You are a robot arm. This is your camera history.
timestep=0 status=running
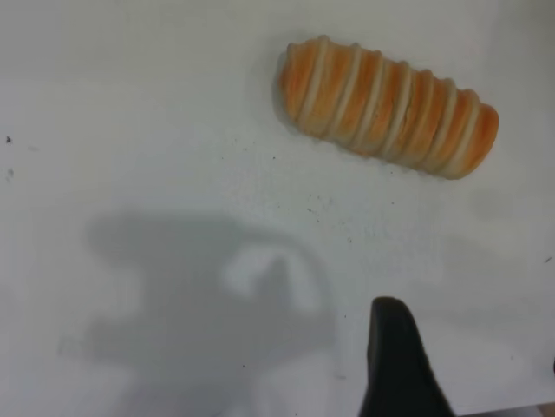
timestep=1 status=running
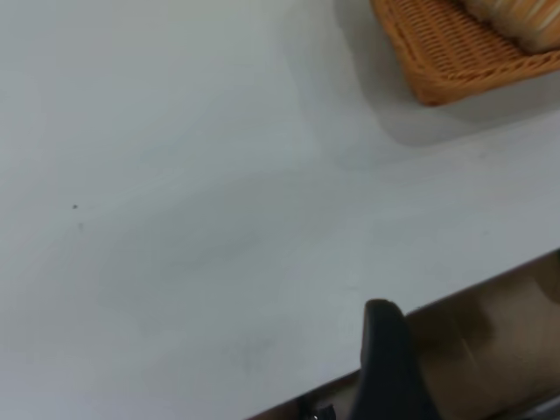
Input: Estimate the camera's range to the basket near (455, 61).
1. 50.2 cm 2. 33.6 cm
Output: 1. 50.2 cm
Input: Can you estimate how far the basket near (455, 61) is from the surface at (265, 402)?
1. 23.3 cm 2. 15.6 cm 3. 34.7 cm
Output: 3. 34.7 cm
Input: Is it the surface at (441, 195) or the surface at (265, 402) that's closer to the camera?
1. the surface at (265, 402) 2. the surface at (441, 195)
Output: 1. the surface at (265, 402)
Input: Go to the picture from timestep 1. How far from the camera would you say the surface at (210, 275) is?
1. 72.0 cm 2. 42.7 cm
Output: 2. 42.7 cm
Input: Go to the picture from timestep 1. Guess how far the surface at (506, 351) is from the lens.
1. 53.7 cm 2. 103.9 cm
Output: 2. 103.9 cm
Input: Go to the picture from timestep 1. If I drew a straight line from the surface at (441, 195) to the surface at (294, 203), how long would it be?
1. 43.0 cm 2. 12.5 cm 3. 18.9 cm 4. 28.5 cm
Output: 2. 12.5 cm
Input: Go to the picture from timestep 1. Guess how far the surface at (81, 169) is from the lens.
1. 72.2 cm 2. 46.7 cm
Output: 2. 46.7 cm
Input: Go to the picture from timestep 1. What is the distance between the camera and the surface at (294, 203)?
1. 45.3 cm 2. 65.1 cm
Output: 1. 45.3 cm
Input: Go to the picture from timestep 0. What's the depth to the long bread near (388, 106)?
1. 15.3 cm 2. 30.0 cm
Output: 2. 30.0 cm
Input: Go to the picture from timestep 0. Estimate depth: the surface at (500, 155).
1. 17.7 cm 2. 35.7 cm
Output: 2. 35.7 cm
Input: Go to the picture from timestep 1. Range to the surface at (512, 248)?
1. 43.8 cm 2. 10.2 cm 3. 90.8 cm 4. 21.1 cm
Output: 1. 43.8 cm
